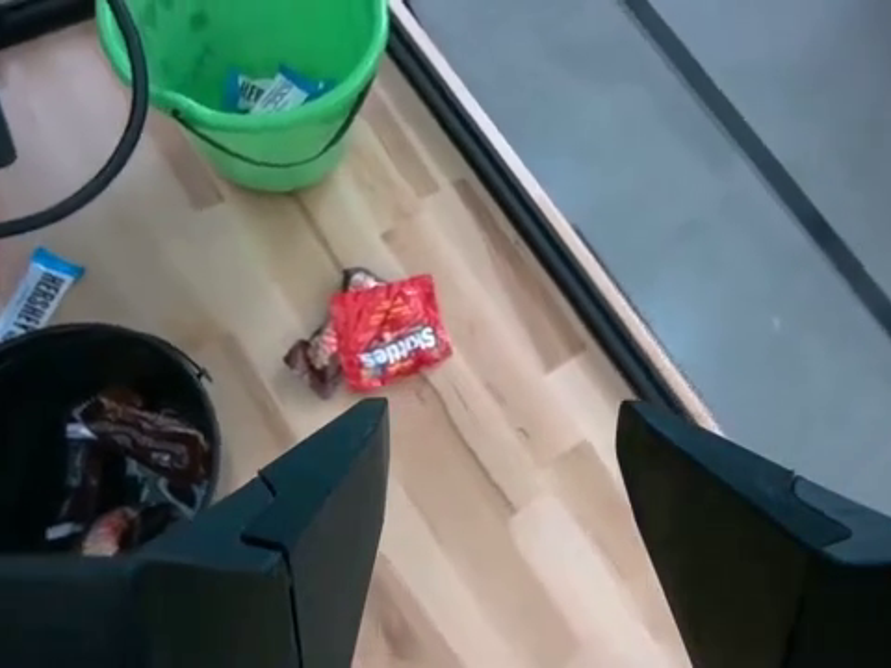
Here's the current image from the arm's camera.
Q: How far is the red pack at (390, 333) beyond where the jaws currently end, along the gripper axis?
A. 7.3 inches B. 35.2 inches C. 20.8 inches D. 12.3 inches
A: D
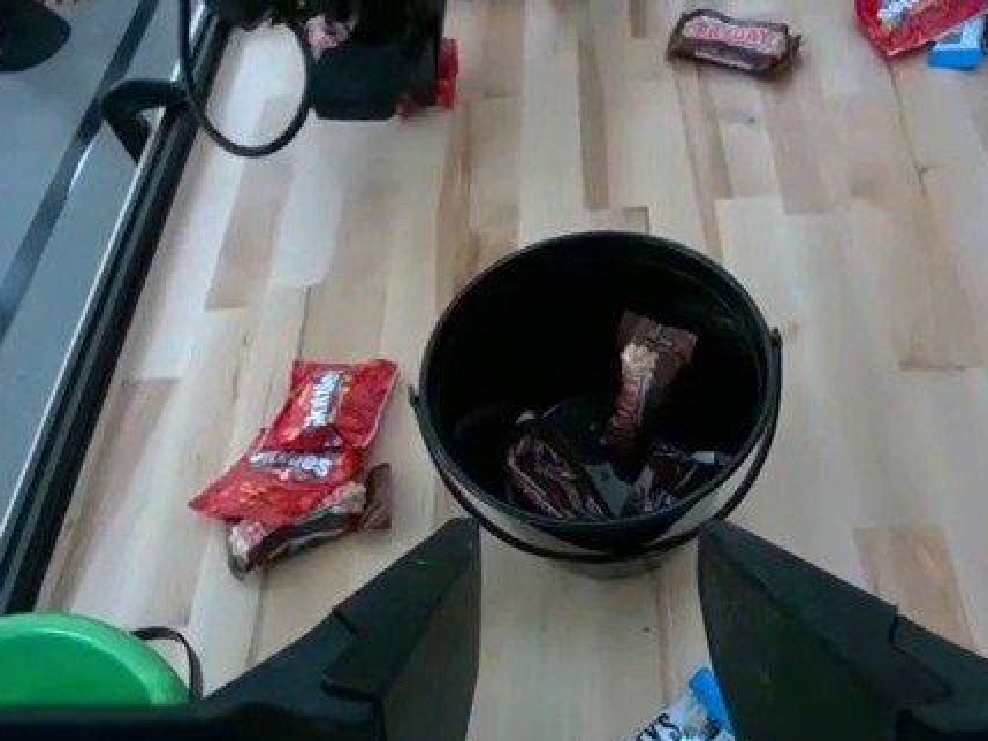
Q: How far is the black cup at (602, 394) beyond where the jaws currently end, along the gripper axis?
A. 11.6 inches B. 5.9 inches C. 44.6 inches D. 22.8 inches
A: A
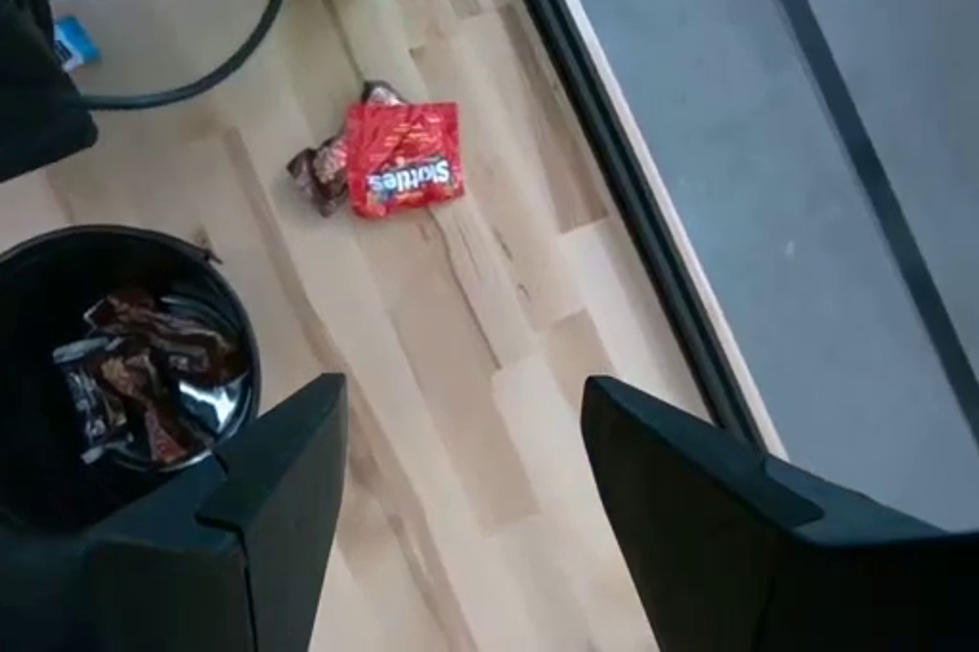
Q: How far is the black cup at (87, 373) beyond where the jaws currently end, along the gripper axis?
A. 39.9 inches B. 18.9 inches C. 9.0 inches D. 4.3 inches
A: C
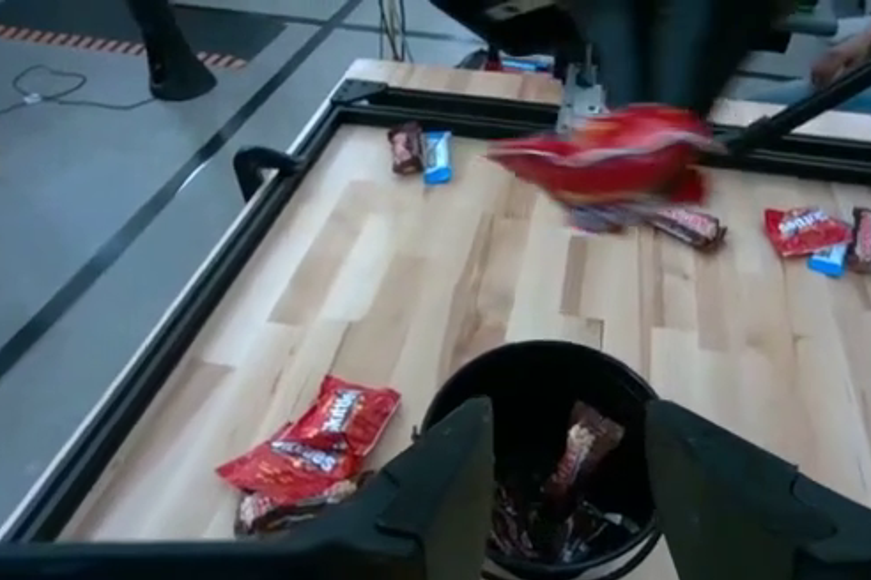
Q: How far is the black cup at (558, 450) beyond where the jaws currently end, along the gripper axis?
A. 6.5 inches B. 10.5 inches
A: B
